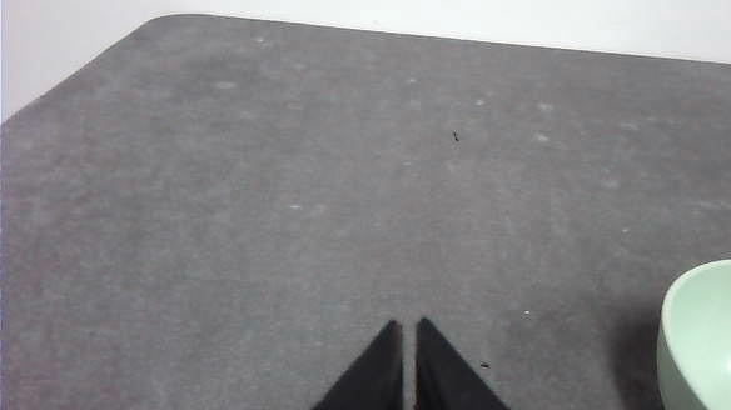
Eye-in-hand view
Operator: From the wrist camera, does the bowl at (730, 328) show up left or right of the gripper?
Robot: right
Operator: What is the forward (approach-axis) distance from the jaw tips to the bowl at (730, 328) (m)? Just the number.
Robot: 0.129
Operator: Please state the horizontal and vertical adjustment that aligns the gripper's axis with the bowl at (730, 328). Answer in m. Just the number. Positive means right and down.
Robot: (0.152, 0.082)
